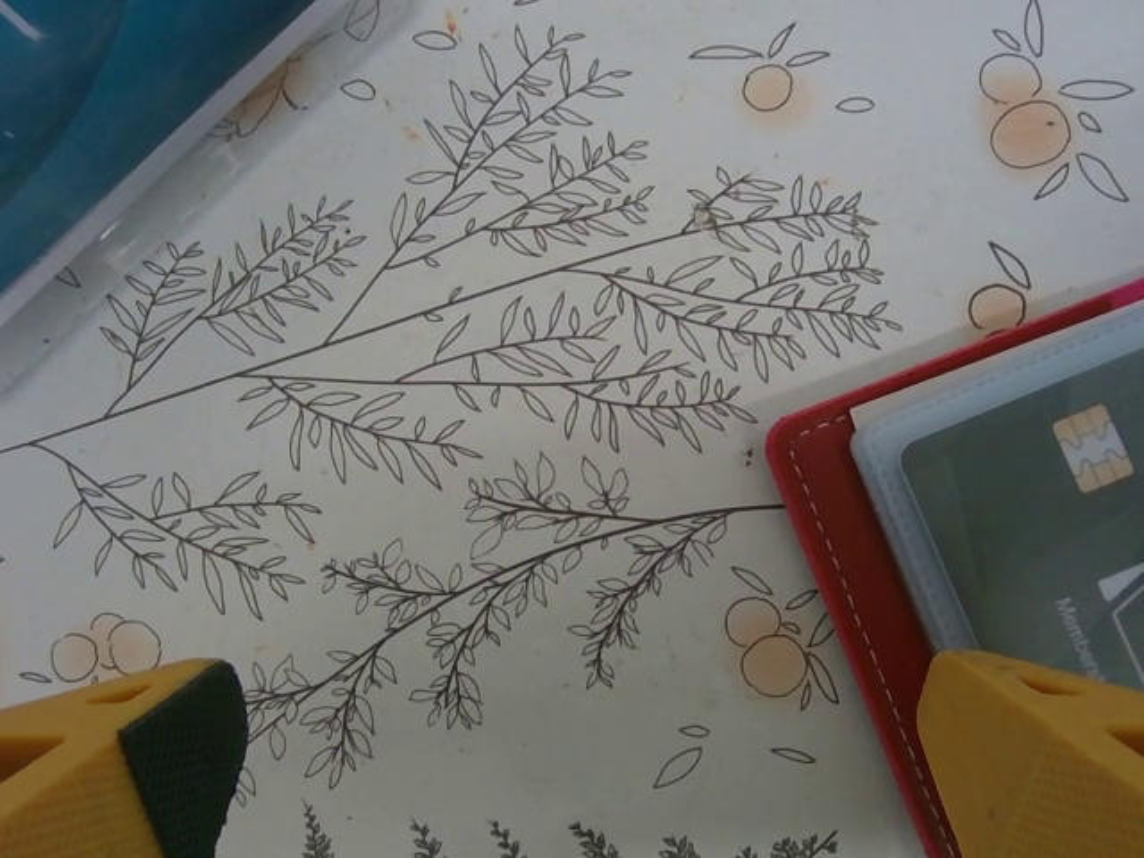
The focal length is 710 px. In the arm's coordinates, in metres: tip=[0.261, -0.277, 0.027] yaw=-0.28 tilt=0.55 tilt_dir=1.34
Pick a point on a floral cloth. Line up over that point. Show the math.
Floral cloth: at (537, 358)
Going straight down, the gripper lands at: (583, 660)
Offset right in the image ≈ -0.006 m
Offset up in the image ≈ 0.048 m
Image right, in the arm's axes = (cos(yaw), sin(yaw)) = (cos(-0.28), sin(-0.28)) = (0.961, -0.276)
Image up, in the arm's axes = (-sin(yaw), cos(yaw)) = (0.276, 0.961)
Move = offset right × image right + offset up × image up = -0.006 × (0.961, -0.276) + 0.048 × (0.276, 0.961) = (0.007, 0.048) m
Target = tip + move = (0.261, -0.277) + (0.007, 0.048) = (0.268, -0.229) m
Length of the move = √(0.007² + 0.048²) = 0.049 m
Already lined up (within 0.02 m)? 0.049 ≥ 0.02, so no
